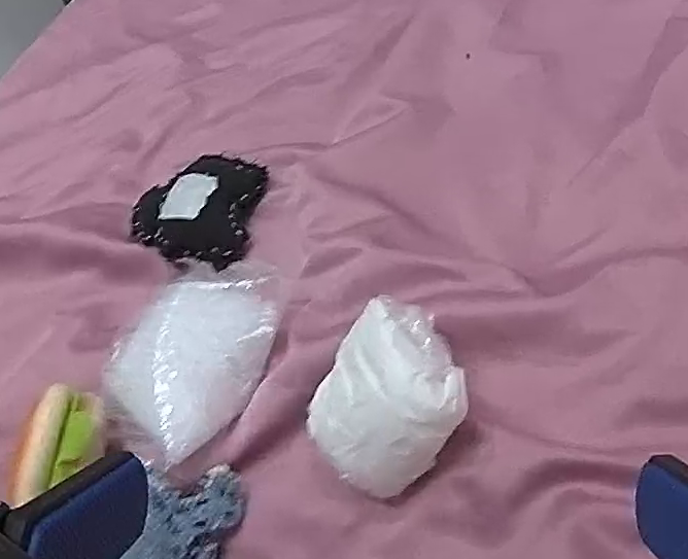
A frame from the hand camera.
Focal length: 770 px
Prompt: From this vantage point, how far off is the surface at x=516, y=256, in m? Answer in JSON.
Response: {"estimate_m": 0.253}

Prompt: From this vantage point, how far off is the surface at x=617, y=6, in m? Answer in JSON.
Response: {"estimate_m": 0.320}

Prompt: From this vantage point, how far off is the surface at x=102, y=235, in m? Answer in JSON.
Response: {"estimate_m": 0.365}

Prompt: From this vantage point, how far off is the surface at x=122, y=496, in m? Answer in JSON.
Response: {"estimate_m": 0.120}

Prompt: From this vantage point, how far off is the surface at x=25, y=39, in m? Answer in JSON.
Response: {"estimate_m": 1.556}

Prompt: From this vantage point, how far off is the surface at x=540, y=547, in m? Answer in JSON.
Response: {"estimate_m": 0.180}

